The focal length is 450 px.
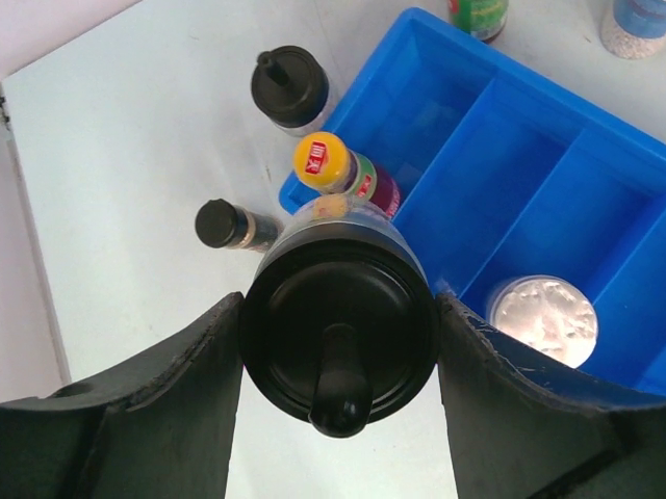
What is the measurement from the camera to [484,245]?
1.349 feet

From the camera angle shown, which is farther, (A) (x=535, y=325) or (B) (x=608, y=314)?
(B) (x=608, y=314)

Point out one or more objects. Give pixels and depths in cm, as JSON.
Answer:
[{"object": "black-lidded spice jar", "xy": [340, 301], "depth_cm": 13.1}]

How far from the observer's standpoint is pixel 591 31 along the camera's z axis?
40.1 centimetres

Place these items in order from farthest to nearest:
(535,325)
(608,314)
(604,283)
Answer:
(608,314), (604,283), (535,325)

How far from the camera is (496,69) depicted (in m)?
0.347

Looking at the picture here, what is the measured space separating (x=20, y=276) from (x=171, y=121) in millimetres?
298

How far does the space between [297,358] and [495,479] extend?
6.6 cm

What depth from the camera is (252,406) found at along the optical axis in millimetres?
474

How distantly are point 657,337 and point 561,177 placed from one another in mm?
158

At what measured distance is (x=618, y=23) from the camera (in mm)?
360

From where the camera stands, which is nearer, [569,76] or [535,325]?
[535,325]

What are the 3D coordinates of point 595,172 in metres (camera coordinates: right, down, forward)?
(0.232, -0.068, 0.385)

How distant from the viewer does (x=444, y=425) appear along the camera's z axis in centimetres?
41.7

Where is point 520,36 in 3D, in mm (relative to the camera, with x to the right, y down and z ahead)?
(179, -202, 418)

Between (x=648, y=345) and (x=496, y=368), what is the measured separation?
0.376 metres

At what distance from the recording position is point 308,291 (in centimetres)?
13.0

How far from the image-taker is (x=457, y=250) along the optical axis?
1.374ft
